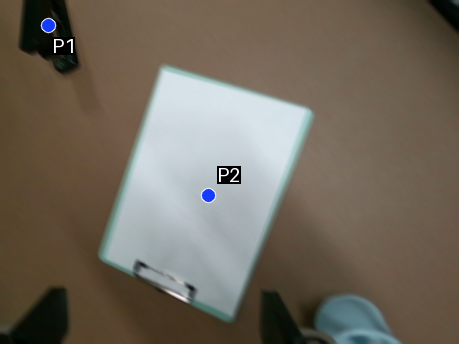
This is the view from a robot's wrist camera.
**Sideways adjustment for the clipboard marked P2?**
right 41 millimeters

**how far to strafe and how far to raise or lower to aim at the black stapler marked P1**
left 185 millimeters / up 239 millimeters

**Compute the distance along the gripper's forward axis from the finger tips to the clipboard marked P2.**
300 millimeters

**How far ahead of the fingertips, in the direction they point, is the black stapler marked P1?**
328 millimeters

